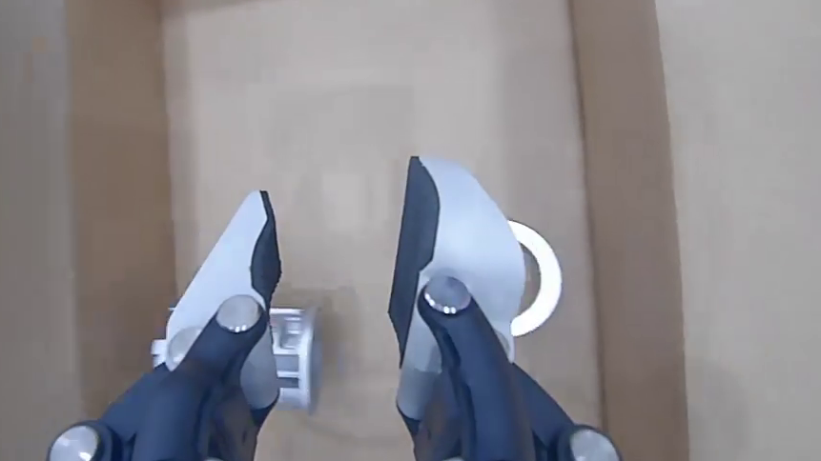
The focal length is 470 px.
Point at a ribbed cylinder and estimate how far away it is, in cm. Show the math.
Location: (295, 357)
Edges: (293, 309), (302, 408)
Size in pixels = √((302 - 293)² + (408 - 309)²) = 99 px
Actual size ≈ 3.8 cm
Distance = focal length · actual size / size in pixels = 470 · 3.8 / 99 = 18.0 cm
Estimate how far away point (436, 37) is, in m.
0.204
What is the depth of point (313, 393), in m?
0.193
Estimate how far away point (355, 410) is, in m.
0.212
